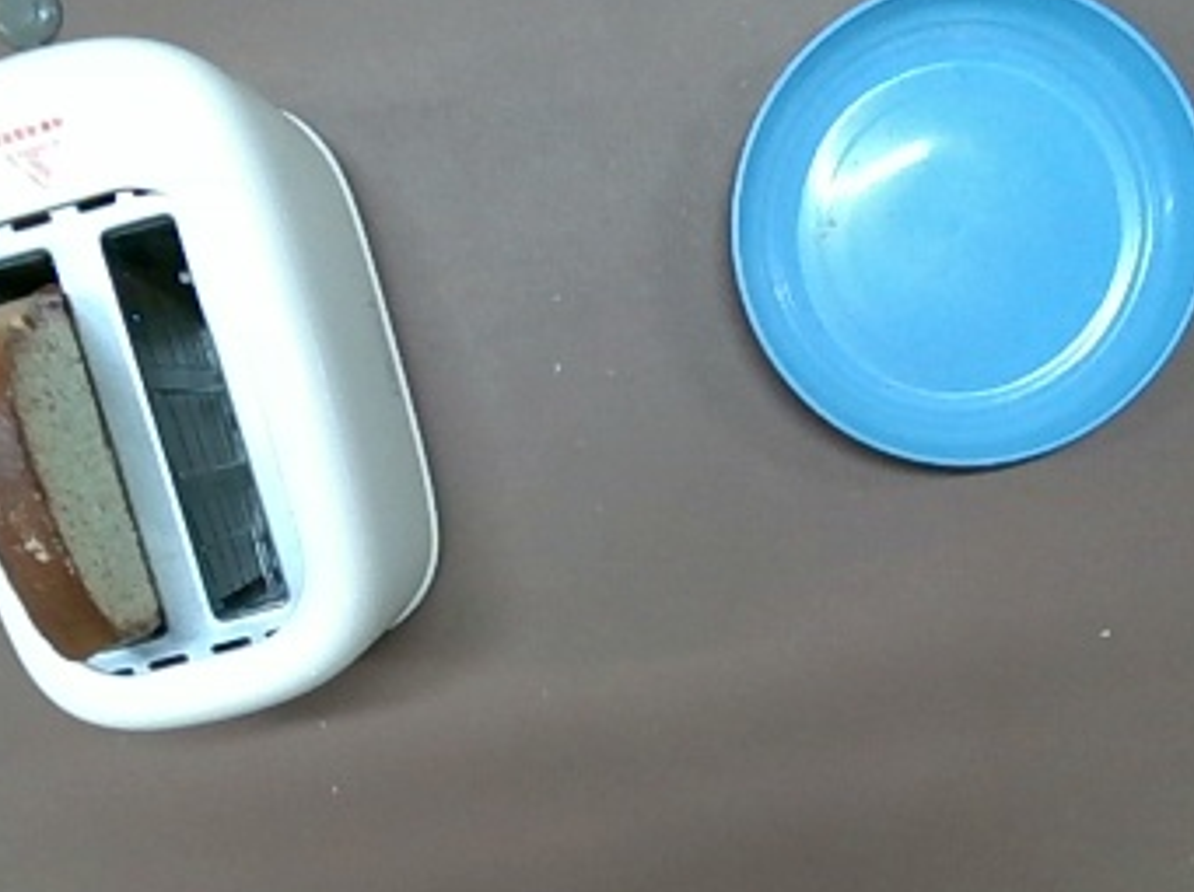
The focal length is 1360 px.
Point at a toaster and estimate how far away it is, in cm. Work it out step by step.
Position in the image: (106, 173)
Endpoints: (76, 42), (226, 715)
Size in the image = √((226 − 76)² + (715 − 42)²) = 690 px
True size ≈ 21.7 cm
Depth = focal length × true size / size in the image = 1360 × 21.7 / 690 = 42.8 cm
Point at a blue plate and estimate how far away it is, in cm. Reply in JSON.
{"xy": [971, 190], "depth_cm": 56.9}
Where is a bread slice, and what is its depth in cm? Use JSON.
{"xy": [29, 435], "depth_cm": 37.3}
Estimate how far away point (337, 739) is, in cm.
61.5
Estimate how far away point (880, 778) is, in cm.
61.5
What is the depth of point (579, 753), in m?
0.61
